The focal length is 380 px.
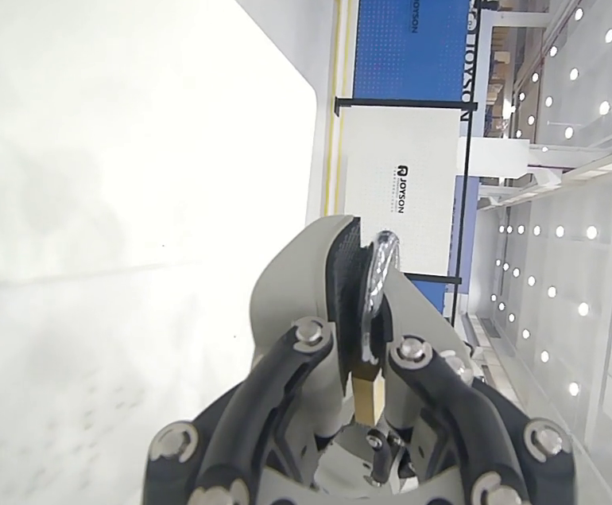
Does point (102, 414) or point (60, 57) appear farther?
point (102, 414)

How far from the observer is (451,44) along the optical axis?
2.84m

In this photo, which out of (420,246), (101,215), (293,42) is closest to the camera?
(101,215)

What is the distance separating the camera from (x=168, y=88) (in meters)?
0.34

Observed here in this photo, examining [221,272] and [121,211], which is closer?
[121,211]

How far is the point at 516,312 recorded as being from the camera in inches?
362.84

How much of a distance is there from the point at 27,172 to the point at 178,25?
0.597ft

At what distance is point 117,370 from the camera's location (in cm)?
32.5

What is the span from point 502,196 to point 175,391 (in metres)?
10.57

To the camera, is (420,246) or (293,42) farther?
(420,246)

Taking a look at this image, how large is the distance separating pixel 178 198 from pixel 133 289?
0.09 metres

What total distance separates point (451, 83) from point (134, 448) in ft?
10.60

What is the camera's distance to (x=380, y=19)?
3.00 m

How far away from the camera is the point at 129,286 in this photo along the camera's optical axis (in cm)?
32.6

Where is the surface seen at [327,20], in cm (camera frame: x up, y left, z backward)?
(170.3, -15.3, -277.3)

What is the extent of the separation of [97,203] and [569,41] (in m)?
10.42

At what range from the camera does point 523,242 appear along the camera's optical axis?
9.26 meters

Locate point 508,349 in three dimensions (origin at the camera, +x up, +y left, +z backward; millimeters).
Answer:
(-2555, -5257, -9208)

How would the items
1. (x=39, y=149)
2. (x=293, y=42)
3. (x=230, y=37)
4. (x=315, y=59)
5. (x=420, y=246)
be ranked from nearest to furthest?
(x=39, y=149) < (x=230, y=37) < (x=293, y=42) < (x=315, y=59) < (x=420, y=246)

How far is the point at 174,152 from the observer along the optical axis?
1.171ft

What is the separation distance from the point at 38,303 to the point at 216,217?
0.20m

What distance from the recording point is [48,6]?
234 mm

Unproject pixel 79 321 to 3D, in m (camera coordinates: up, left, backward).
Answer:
(-0.048, 0.155, -0.286)
